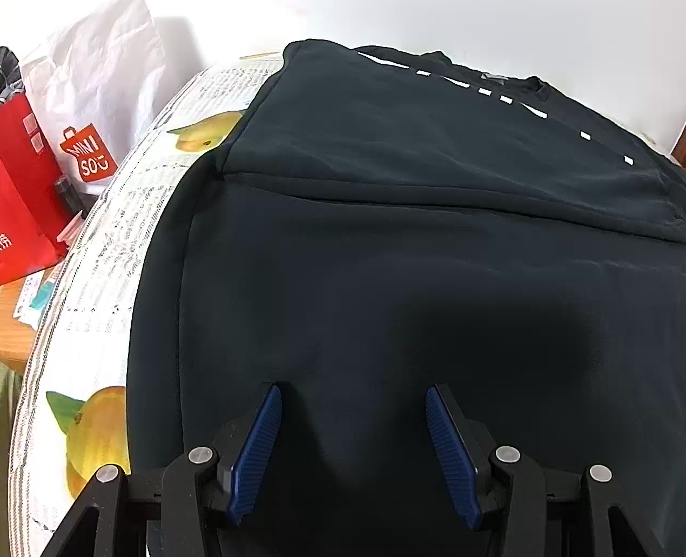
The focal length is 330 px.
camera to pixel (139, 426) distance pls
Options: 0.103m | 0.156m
0.103m
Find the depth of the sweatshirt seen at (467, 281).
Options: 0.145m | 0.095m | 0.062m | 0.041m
0.145m
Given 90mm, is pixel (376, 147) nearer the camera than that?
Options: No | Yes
No
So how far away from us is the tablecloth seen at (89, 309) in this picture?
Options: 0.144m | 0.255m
0.144m
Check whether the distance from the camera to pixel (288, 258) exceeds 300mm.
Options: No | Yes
No
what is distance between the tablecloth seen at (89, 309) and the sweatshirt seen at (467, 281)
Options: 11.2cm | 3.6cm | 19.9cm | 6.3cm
19.9cm
